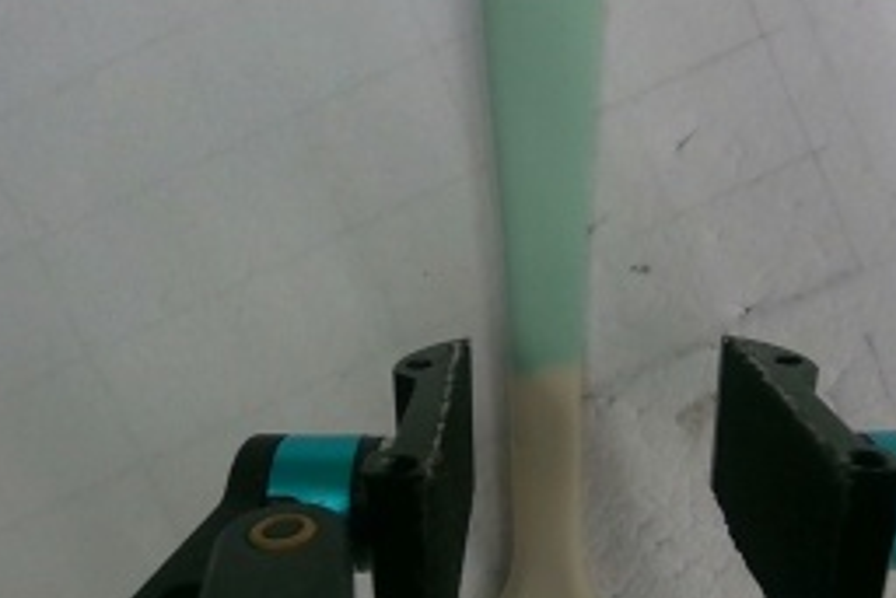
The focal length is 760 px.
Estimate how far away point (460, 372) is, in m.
0.093
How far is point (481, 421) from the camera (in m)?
0.125
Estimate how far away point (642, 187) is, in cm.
12.1
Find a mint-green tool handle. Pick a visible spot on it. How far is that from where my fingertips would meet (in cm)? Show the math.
Where the fingertips would meet: at (577, 417), depth ≈ 11.2 cm
Mint-green tool handle: at (547, 229), depth ≈ 12.2 cm
Ahead = object depth − fingertip depth = 12.2 − 11.2 = 1.0 cm
Right of the fingertips ≈ -0.4 cm
Down from the fingertips ≈ -3.0 cm
Distance = √(ahead² + right² + down²) = √(1.0² + (-0.4)² + (-3.0)²) = 3.2 cm
